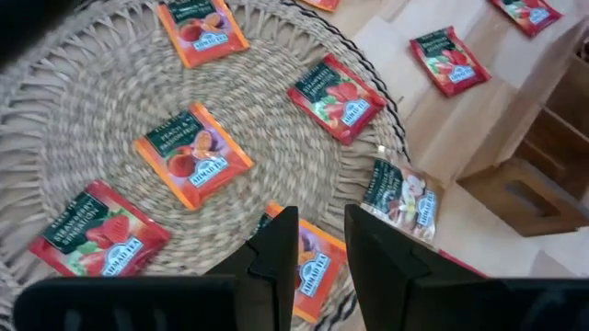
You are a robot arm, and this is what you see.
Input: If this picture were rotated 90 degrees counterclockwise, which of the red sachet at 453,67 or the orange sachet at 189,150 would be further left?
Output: The red sachet.
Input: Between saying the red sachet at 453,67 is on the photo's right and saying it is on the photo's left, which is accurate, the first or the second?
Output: The first.
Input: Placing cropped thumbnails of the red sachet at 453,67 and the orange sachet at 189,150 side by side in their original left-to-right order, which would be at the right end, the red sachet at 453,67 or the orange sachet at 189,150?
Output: The red sachet.
